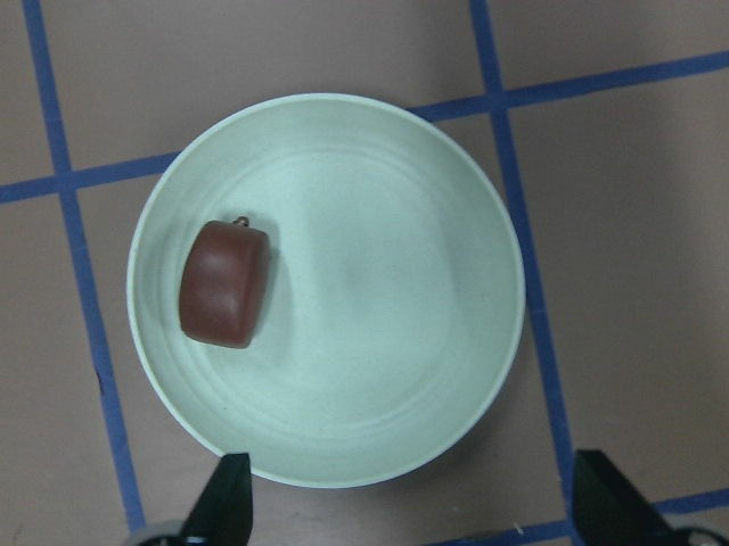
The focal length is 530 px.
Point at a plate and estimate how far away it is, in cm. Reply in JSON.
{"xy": [381, 352], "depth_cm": 28.7}
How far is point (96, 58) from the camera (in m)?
0.287
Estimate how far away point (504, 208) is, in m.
0.262
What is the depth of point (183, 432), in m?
0.292
